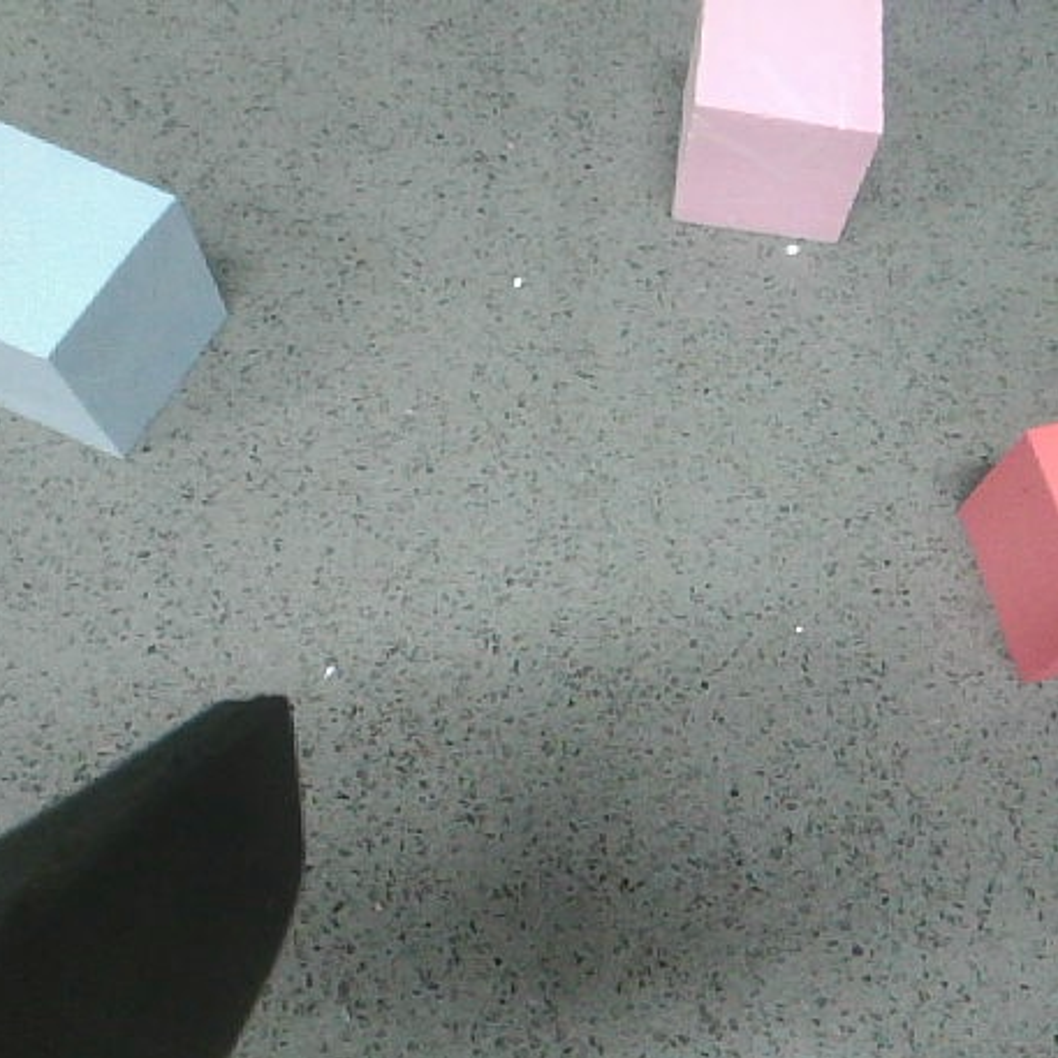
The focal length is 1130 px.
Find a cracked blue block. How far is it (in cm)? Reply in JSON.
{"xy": [84, 302], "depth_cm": 30.7}
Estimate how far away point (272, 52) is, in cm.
42.6
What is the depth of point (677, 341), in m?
0.398
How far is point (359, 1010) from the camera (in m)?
0.301
